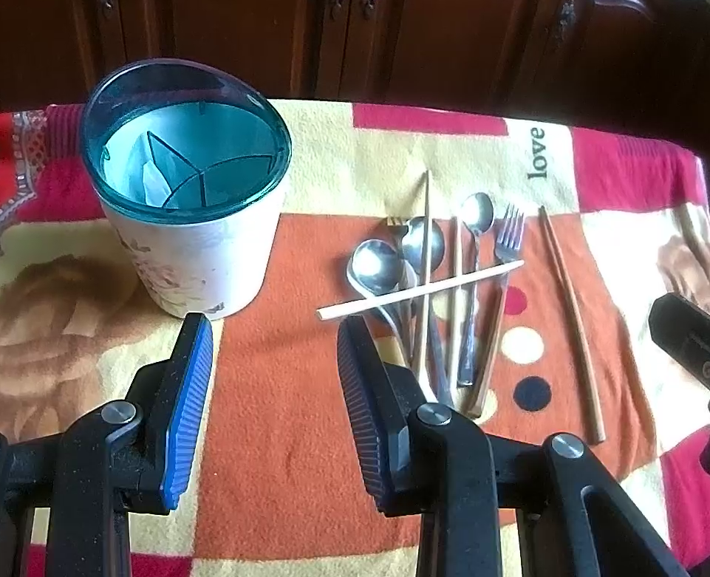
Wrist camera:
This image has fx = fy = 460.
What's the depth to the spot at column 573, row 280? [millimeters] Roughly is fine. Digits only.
388
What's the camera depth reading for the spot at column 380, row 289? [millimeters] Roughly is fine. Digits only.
337
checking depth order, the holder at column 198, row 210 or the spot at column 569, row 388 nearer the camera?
holder at column 198, row 210
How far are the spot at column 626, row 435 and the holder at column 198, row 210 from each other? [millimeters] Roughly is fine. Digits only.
343
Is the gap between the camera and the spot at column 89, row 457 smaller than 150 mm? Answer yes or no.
Yes
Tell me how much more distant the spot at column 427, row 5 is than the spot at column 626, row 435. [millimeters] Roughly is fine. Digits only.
372
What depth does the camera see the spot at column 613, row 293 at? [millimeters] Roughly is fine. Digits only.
386
